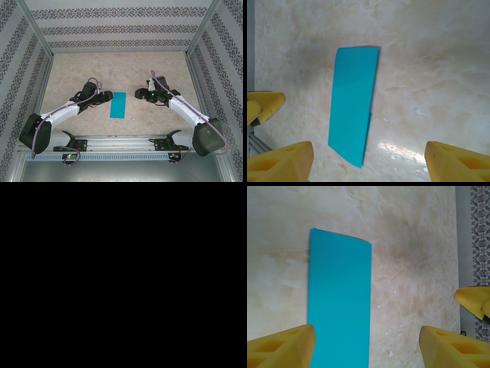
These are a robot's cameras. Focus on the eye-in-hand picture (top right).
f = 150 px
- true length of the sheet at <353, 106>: 20.5 centimetres.
